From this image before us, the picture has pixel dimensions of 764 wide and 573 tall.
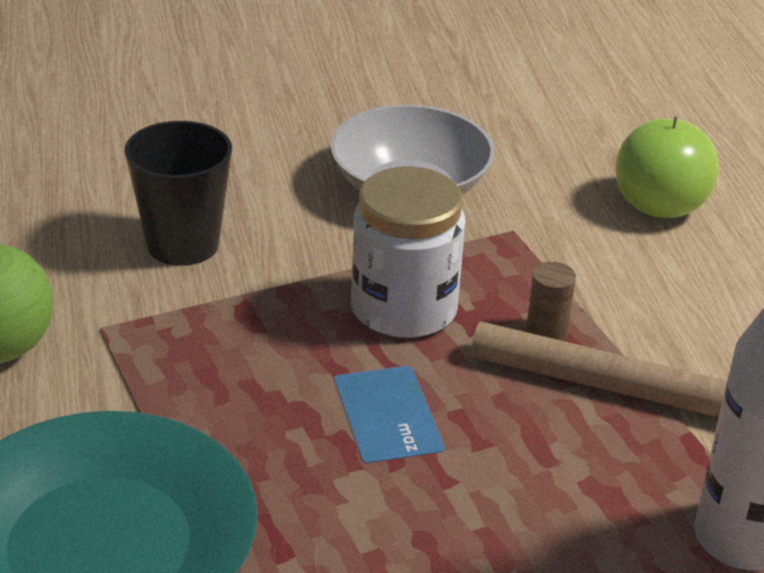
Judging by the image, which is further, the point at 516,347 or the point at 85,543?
the point at 516,347

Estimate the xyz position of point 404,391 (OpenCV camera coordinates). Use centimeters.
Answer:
(1.5, 7.0, 102.3)

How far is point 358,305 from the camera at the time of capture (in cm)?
106.8

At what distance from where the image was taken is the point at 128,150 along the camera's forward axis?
1.094 meters

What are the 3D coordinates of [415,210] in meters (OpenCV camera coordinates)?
(0.022, -0.050, 1.017)

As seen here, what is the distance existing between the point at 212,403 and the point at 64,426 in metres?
0.102

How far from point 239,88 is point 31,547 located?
21.89 inches

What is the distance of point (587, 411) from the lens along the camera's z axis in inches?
39.99

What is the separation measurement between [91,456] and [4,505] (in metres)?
0.063

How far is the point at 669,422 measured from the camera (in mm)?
1010

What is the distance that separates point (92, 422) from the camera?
0.958m

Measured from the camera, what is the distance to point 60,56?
4.502ft

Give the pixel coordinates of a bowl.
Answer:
(412, 144)

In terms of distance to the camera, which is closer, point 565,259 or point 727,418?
point 727,418

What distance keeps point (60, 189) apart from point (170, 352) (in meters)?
0.225

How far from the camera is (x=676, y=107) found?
52.85 inches

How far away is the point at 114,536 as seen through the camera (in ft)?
2.966

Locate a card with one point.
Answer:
(388, 414)
